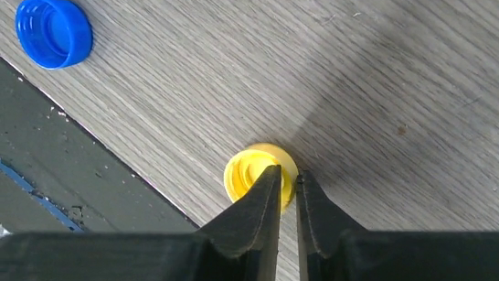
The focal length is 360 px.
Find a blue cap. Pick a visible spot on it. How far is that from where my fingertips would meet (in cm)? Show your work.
Where the fingertips would meet: pixel (287, 177), depth ≈ 14.9 cm
Blue cap: pixel (53, 29), depth ≈ 16.2 cm
Forward = object depth - fingertip depth = 16.2 - 14.9 = 1.3 cm
Right of the fingertips ≈ -10.7 cm
Down from the fingertips ≈ -6.6 cm
Distance = sqrt(forward^2 + right^2 + down^2) = sqrt(1.3^2 + (-10.7)^2 + (-6.6)^2) = 12.6 cm
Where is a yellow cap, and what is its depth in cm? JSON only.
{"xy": [249, 164], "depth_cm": 15.1}
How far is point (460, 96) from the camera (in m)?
0.12
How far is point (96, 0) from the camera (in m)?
0.15
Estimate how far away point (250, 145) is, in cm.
15.0
